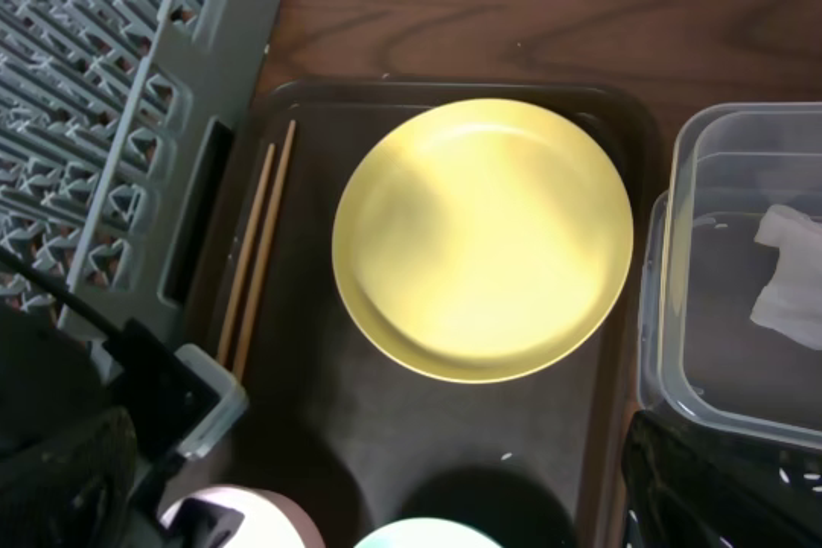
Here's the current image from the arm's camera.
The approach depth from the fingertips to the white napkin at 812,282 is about 151 mm.
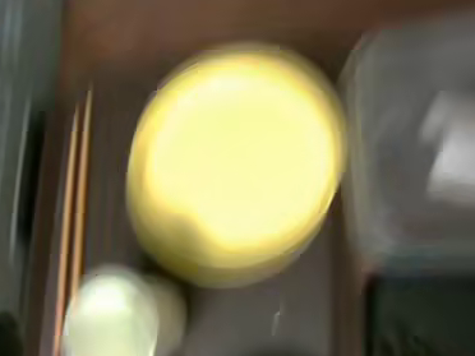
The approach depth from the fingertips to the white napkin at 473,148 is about 208 mm.
